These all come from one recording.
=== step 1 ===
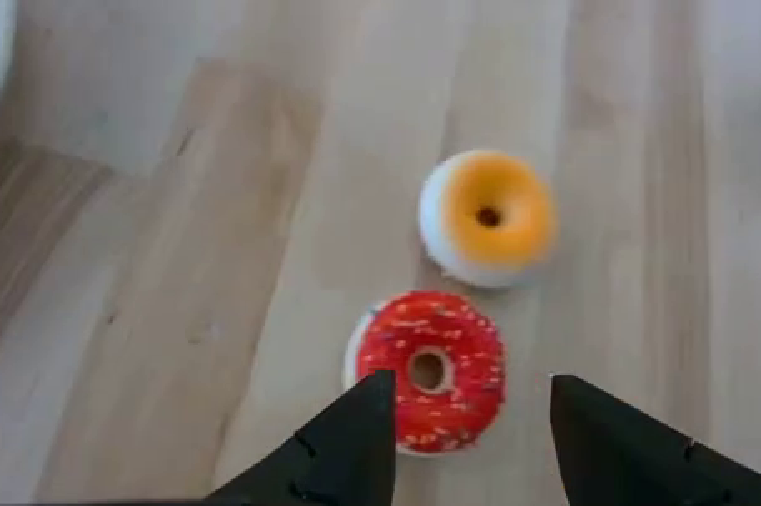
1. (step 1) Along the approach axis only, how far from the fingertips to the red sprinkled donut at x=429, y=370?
approx. 5.5 centimeters
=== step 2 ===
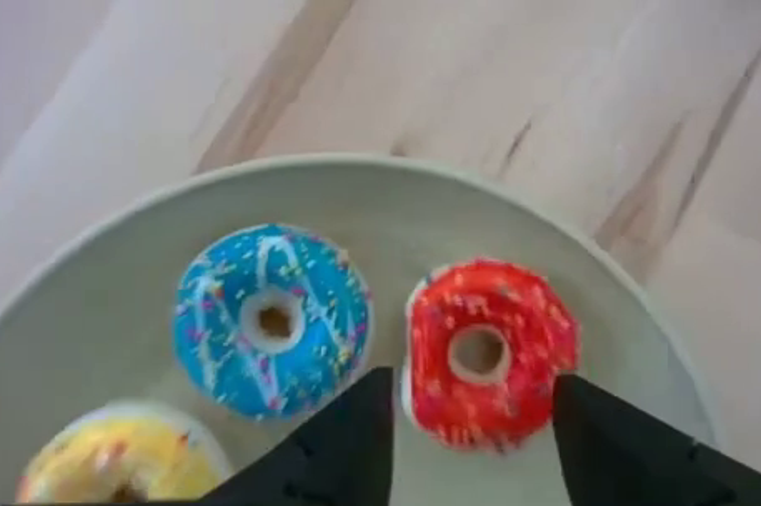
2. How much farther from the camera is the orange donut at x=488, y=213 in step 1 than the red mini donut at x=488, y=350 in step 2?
4.2 centimeters
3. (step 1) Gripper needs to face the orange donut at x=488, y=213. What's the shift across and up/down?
right 0.9 centimeters / up 2.0 centimeters
